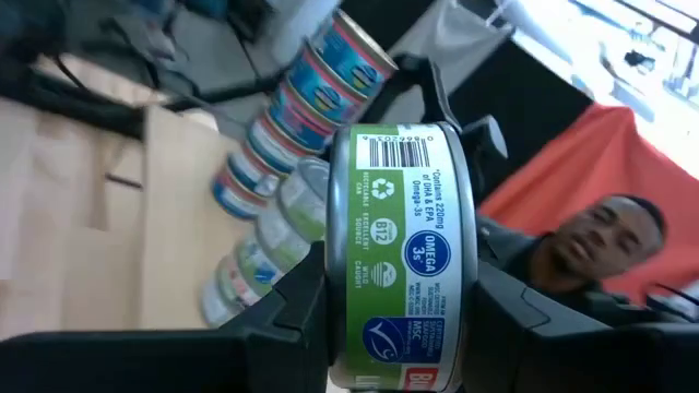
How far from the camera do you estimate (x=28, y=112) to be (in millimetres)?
513

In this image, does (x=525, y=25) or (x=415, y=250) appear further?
(x=525, y=25)

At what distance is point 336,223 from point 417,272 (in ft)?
0.07

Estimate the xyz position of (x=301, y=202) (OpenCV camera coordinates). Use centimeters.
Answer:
(-3.7, 0.2, 25.8)

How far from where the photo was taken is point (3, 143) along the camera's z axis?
1.489ft

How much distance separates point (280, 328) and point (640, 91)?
12.750 ft

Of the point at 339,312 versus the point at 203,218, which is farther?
the point at 203,218

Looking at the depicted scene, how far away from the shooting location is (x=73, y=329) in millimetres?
364

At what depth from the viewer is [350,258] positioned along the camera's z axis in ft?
0.27

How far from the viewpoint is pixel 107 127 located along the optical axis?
23.61 inches

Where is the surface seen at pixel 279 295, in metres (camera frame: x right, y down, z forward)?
(-0.015, 0.019, 0.071)

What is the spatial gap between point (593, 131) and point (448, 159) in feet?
6.51

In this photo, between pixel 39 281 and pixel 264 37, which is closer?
pixel 39 281

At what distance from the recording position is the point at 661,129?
2.86 metres

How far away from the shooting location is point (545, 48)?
3317 millimetres

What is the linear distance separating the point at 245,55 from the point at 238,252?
3.34 metres

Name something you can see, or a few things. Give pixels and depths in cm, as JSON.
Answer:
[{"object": "green-labelled tin", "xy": [399, 257], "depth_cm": 8.0}]

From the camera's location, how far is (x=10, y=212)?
0.40 metres
